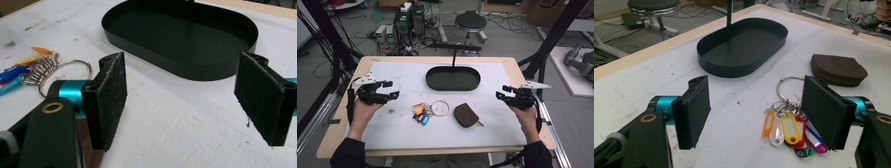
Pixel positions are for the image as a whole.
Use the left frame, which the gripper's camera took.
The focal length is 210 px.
- estimated depth of the tray seen at (179, 36) (inches): 14.3
- the spot at pixel (126, 30) distance from viewpoint (inches): 16.2
- real distance the spot at pixel (126, 30) to the spot at pixel (223, 43) (inches): 7.5
